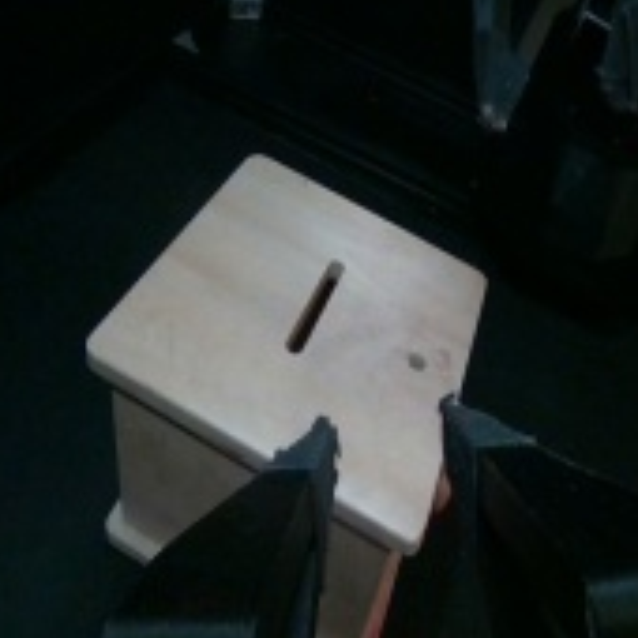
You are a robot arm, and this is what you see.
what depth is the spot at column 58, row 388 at 0.384 m
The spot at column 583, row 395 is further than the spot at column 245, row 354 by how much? 0.184 m
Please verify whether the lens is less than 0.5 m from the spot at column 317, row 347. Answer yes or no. yes
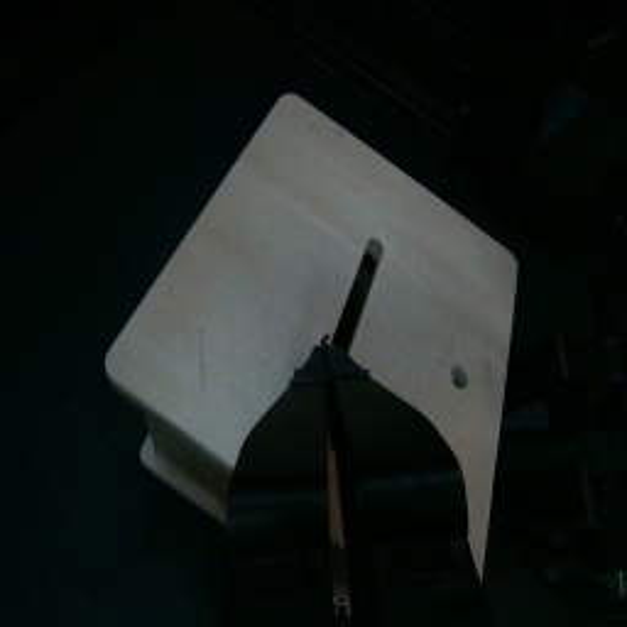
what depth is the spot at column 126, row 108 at 0.300 m
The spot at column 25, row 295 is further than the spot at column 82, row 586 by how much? 0.040 m
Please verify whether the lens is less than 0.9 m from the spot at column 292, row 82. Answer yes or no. yes
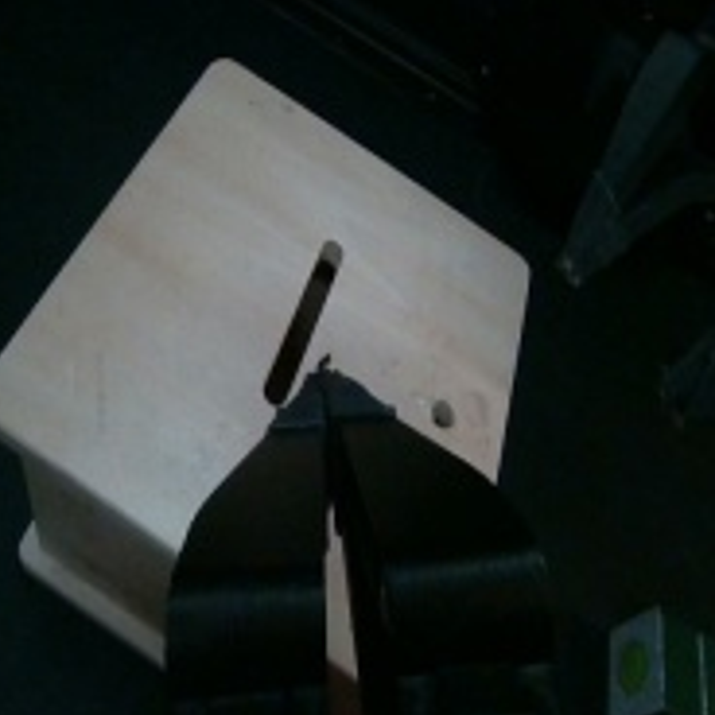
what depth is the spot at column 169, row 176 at 0.221 m
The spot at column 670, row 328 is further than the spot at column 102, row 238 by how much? 0.255 m
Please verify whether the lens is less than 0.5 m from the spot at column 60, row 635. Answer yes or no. yes
